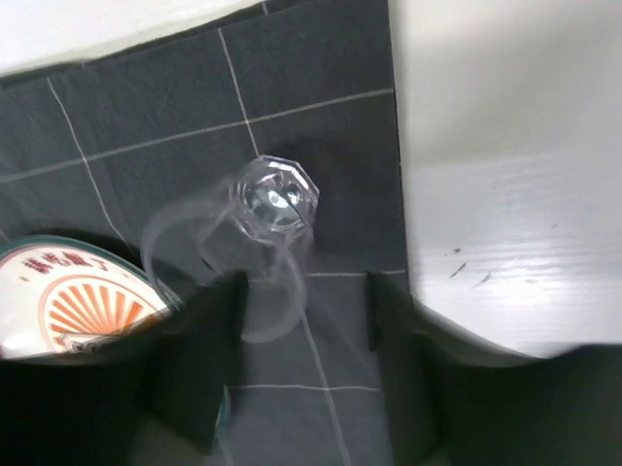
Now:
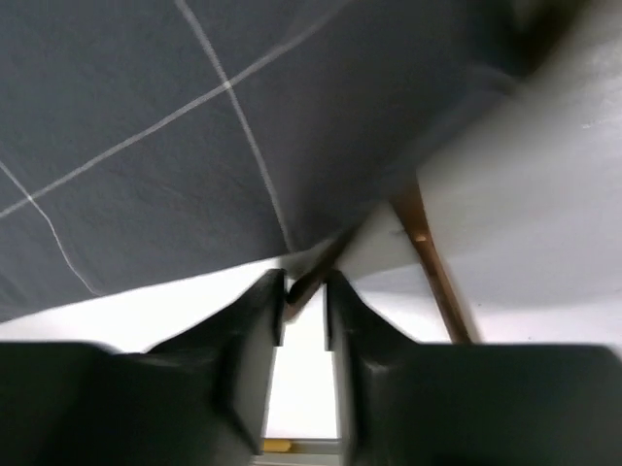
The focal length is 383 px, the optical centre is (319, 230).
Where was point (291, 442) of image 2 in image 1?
out of view
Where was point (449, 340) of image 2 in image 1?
out of view
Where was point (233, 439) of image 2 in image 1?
on the gripper
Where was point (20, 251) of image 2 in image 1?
out of view
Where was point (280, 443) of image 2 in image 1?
out of view
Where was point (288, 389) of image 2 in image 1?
out of view
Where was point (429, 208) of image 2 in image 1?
out of view
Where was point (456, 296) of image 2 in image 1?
out of view
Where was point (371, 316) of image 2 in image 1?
on the gripper
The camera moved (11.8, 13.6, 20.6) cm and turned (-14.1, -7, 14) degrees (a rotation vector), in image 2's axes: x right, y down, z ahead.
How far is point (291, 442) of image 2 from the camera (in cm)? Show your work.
Same point in image 1: out of view, so can't triangulate
Depth ≈ 28.7 cm
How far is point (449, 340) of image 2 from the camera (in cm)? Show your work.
Same point in image 1: out of view, so can't triangulate
Depth ≈ 16.2 cm
